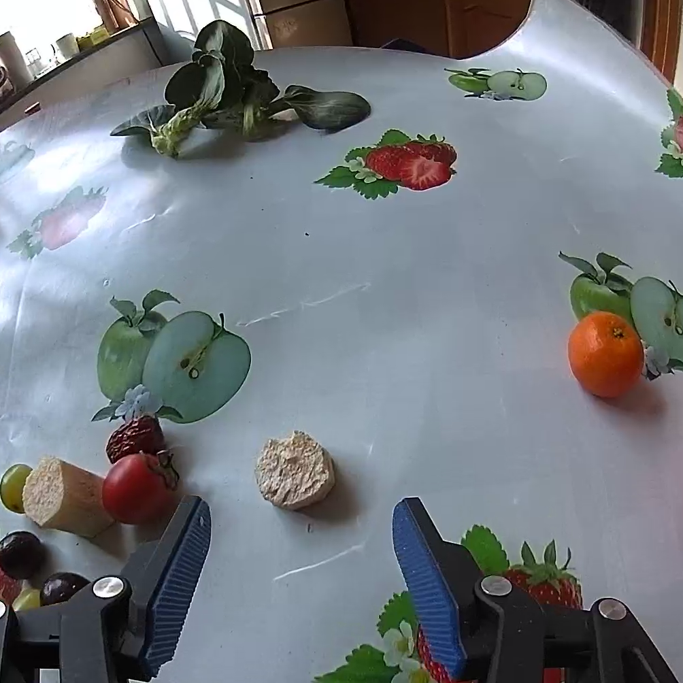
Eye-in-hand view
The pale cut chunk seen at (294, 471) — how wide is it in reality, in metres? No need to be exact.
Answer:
Approximately 0.03 m.
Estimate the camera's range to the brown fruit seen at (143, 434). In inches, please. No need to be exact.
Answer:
Approximately 7 in.
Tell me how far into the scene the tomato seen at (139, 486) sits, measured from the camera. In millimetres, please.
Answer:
Approximately 159 mm.
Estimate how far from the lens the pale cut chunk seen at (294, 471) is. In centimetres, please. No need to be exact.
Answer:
Approximately 16 cm.
